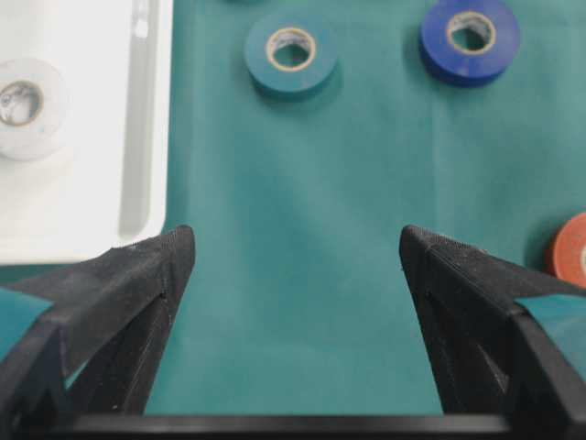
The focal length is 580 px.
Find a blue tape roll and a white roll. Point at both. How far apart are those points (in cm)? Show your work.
Blue tape roll: pixel (462, 68), depth ≈ 44.2 cm
White roll: pixel (33, 91), depth ≈ 44.1 cm
Difference across the image ≈ 32.7 cm
Depth difference = 44.2 - 44.1 = 0.1 cm
Distance = sqrt(difference across the image^2 + depth difference^2) = sqrt(32.7^2 + 0.1^2) = 32.7 cm
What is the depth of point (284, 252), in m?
0.42
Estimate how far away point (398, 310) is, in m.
0.41
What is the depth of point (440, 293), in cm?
12.9
